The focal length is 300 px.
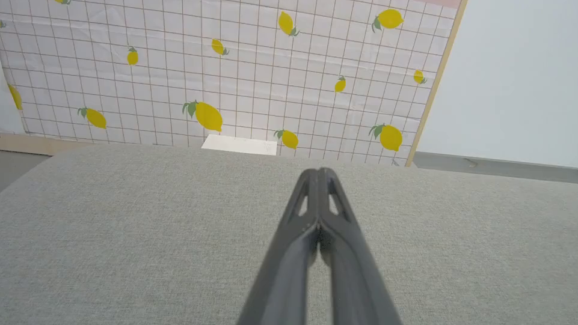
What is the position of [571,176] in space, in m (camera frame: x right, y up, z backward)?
(1.317, -0.066, -1.278)

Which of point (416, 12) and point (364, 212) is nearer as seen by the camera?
point (364, 212)

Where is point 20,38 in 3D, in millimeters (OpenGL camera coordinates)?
(-742, 342, -815)

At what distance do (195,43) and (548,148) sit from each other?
4.781 ft

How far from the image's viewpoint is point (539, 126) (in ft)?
3.76

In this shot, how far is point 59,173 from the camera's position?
37.2 centimetres

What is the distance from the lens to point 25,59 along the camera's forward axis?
845 millimetres

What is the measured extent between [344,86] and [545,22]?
764 mm

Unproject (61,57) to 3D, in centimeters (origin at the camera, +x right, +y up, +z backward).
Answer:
(-64.5, 29.7, -84.5)

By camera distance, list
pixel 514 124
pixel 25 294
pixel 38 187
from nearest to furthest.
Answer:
pixel 25 294, pixel 38 187, pixel 514 124

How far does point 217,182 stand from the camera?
1.226 ft

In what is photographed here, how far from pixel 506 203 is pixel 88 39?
3.400 feet

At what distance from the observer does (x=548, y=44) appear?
98.1 cm

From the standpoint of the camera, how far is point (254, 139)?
0.98m

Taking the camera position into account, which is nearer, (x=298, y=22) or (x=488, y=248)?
(x=488, y=248)

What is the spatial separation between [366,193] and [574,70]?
123.7cm

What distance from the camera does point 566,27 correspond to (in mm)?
950

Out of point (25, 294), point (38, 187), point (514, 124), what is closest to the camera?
point (25, 294)

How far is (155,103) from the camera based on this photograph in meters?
0.92

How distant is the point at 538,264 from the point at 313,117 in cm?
72.2

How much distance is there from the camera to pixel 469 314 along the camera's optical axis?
0.24m

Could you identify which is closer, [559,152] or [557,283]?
[557,283]

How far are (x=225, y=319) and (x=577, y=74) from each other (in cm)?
147.8
